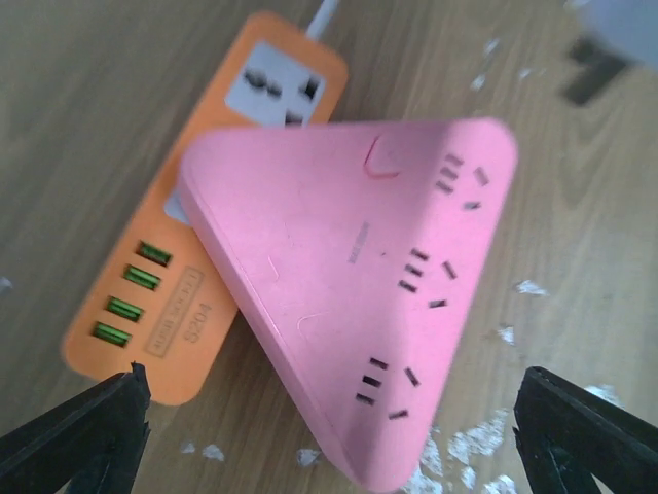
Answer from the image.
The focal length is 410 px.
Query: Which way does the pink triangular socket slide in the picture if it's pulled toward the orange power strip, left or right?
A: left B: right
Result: A: left
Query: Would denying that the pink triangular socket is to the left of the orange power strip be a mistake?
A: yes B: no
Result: B: no
